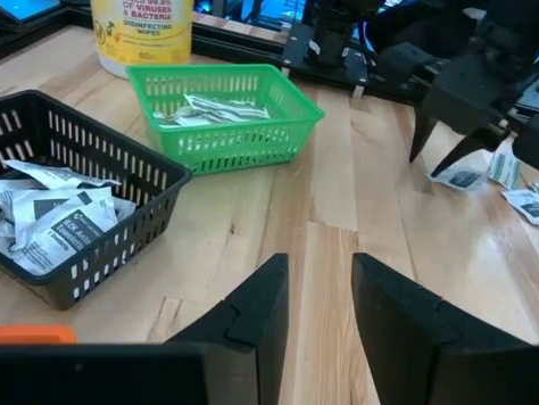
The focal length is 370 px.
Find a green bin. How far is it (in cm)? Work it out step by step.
Pixel: (224, 147)
Edge pixels: (145, 121), (323, 116)
Apparent span = √((323 − 145)² + (121 − 116)²) = 178 px
Physical span ≈ 15.5 cm
Distance = focal length × physical span ÷ apparent span = 370 × 15.5 ÷ 178 = 32.2 cm
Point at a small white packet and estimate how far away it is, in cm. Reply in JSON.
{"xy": [462, 178], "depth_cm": 42.4}
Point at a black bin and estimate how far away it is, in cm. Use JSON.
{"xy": [22, 126], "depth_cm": 28.0}
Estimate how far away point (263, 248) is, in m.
0.28
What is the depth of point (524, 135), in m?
0.31
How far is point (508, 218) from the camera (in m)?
0.38
